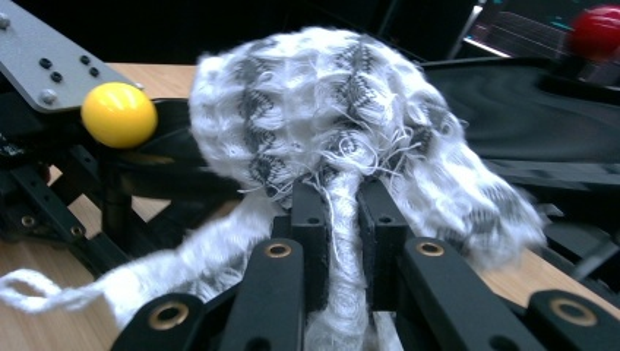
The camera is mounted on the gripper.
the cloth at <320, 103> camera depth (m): 0.094
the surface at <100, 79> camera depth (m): 0.170
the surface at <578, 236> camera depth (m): 1.447
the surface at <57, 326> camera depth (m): 0.189
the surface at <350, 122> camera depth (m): 0.095
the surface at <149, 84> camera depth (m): 0.473
